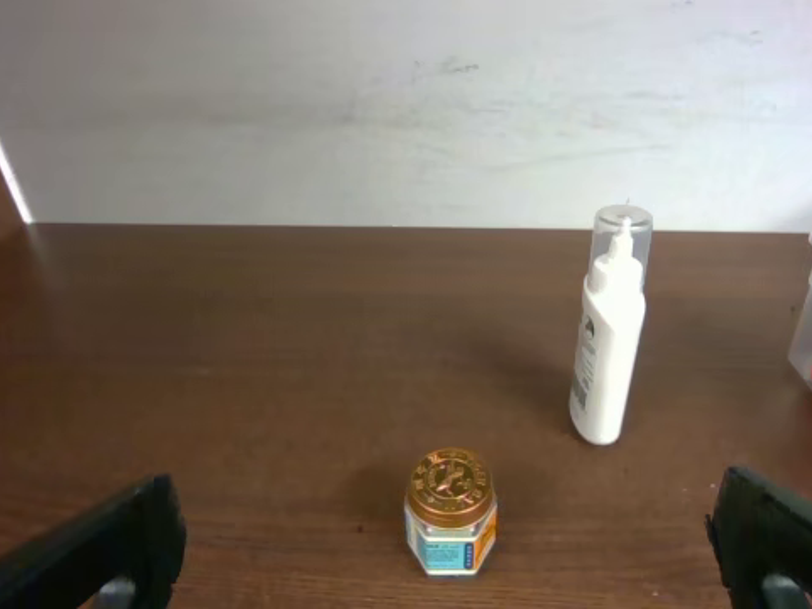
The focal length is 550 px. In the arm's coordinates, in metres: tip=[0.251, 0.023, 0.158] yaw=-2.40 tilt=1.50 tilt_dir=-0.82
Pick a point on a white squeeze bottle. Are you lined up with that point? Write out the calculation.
White squeeze bottle: pixel (614, 307)
Going straight down, the gripper lands: below the picture
Error right in the picture ~ 0.084 m
Error up in the picture ~ 0.190 m
Picture right, in the arm's axes = (cos(yaw), sin(yaw)) = (cos(-2.40), sin(-2.40)) = (-0.737, -0.675)
Picture up, in the arm's axes = (-sin(yaw), cos(yaw)) = (0.675, -0.737)
Move = error right * picture right + error up * picture up = 0.084 * (-0.737, -0.675) + 0.190 * (0.675, -0.737) = (0.066, -0.197) m
Target = tip + move = (0.251, 0.023) + (0.066, -0.197) = (0.317, -0.174) m
Distance to move = sqrt(0.066**2 + (-0.197)**2) = 0.208 m
Lined up (within 0.02 m)? 0.208 >= 0.02, so no
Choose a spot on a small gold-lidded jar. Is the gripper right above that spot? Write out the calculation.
Small gold-lidded jar: pixel (449, 508)
Going straight down, the gripper lands: below the picture
Error right in the picture ~ -0.004 m
Error up in the picture ~ 0.102 m
Picture right, in the arm's axes = (cos(yaw), sin(yaw)) = (cos(-2.40), sin(-2.40)) = (-0.737, -0.675)
Picture up, in the arm's axes = (-sin(yaw), cos(yaw)) = (0.675, -0.737)
Move = error right * picture right + error up * picture up = -0.004 * (-0.737, -0.675) + 0.102 * (0.675, -0.737) = (0.072, -0.072) m
Target = tip + move = (0.251, 0.023) + (0.072, -0.072) = (0.323, -0.049) m
Distance to move = sqrt(0.072**2 + (-0.072)**2) = 0.102 m
Lined up (within 0.02 m)? 0.102 >= 0.02, so no
